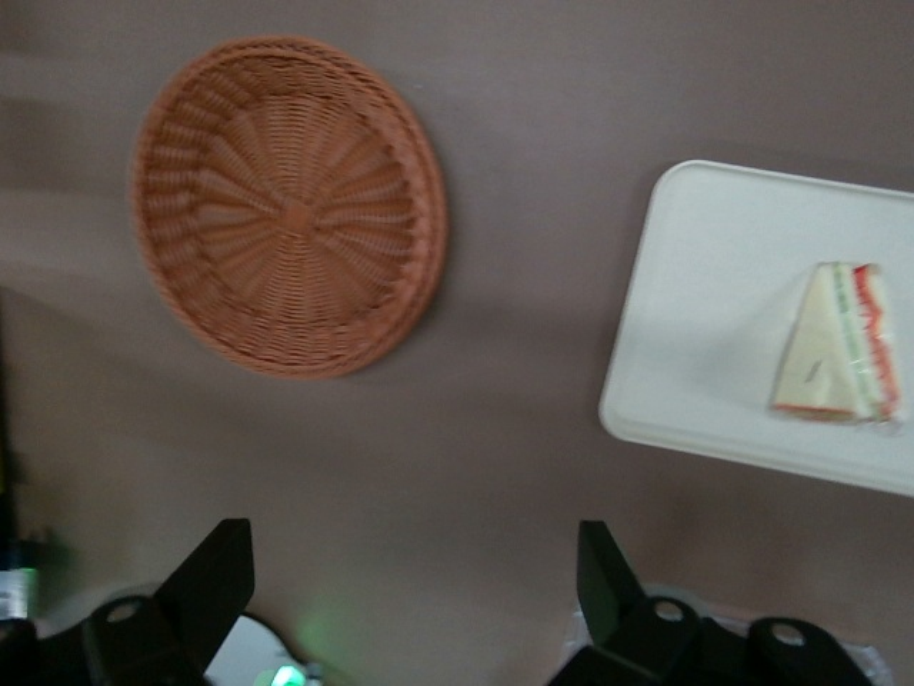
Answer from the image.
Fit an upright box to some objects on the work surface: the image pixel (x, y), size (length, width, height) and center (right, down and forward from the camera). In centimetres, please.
1. brown wicker basket: [289, 205]; [28.4, 28.3, 5.8]; [-14.9, -11.4, 51.2] cm

